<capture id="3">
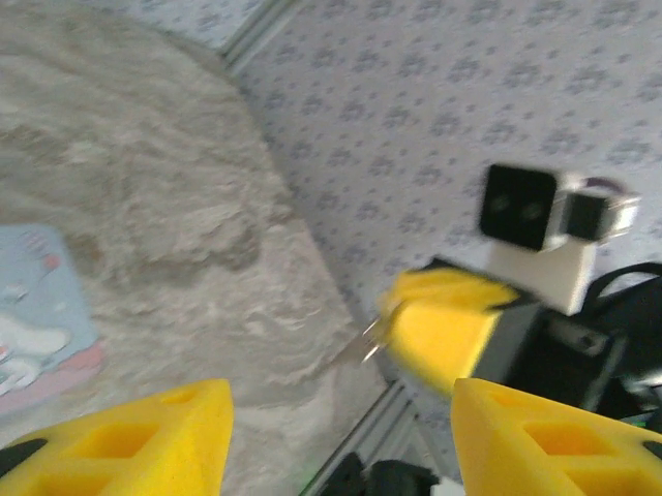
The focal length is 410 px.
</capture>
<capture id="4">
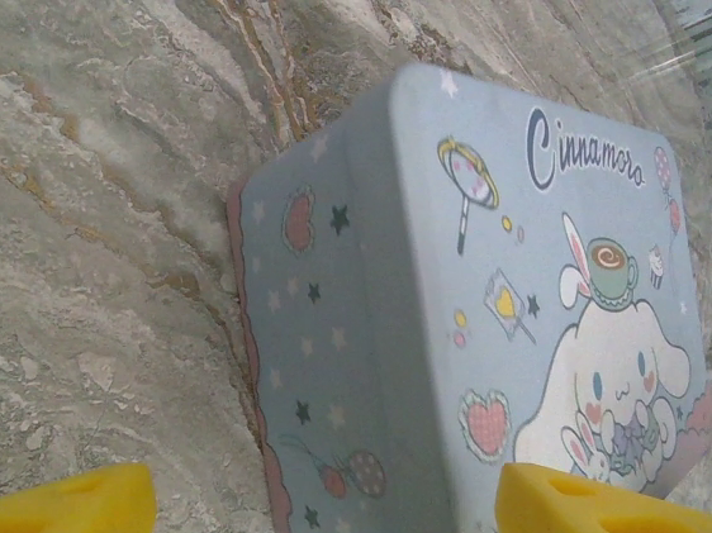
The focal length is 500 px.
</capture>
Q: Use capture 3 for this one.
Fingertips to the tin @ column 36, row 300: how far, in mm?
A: 295
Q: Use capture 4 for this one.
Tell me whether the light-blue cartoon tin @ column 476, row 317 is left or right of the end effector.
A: right
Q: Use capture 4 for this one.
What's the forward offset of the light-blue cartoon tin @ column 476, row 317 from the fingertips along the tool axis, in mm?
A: 26
